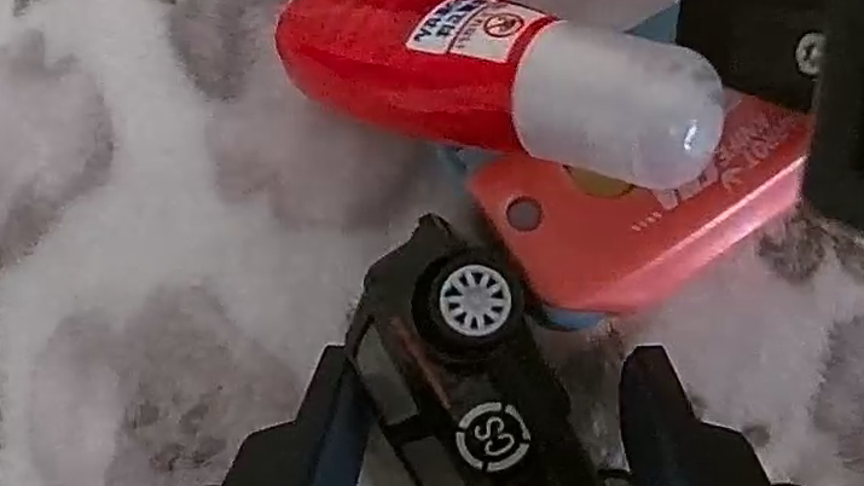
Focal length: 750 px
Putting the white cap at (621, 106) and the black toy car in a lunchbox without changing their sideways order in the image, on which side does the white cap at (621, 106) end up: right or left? Right.
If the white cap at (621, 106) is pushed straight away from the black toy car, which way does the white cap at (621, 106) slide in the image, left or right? Right.
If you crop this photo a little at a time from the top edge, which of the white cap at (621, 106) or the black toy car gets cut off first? The white cap.
